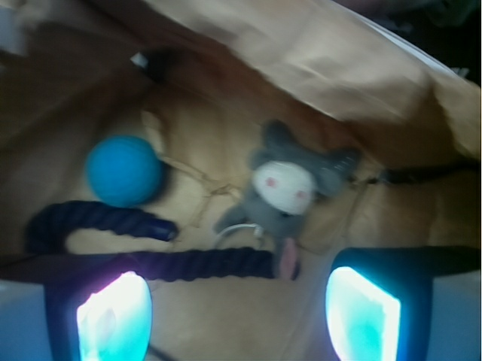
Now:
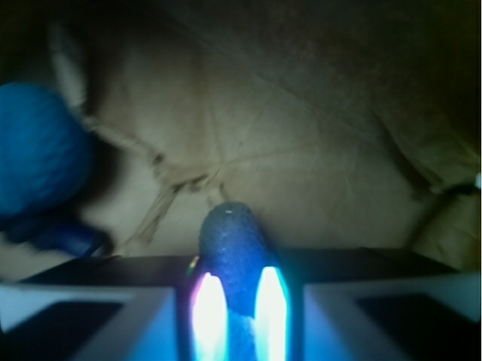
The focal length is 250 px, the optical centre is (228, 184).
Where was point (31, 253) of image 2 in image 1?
[129, 238]
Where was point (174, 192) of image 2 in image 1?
[211, 195]
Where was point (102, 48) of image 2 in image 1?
[164, 113]
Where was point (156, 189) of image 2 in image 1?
[202, 194]
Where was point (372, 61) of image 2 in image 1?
[318, 114]
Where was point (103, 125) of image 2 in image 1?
[172, 159]
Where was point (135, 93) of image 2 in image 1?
[186, 139]
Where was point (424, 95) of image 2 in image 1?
[347, 133]
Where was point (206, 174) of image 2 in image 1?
[229, 184]
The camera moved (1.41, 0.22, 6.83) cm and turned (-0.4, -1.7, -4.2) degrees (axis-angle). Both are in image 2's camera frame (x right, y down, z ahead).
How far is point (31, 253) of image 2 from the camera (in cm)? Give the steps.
Match in image 1: (129, 238)
Lens distortion: too large to triangulate
Depth by eye ≈ 8.7 cm
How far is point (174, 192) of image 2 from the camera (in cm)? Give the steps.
Match in image 1: (211, 195)
Lens distortion: small
Corrected for the turn = (211, 195) rotated by (0.4, 1.7, 4.2) degrees = (218, 192)
Shift in x = 218 − 174 = 44 px
Pixels from centre = 218 − 228 = -10 px
Depth = (focal length × move right − pixels from centre × move ahead) / shift = (250 × 1.41 − (-10) × 6.83) / 44 = (352.5 − (-68.3)) / 44 = 420.8 / 44 = 9.6 cm
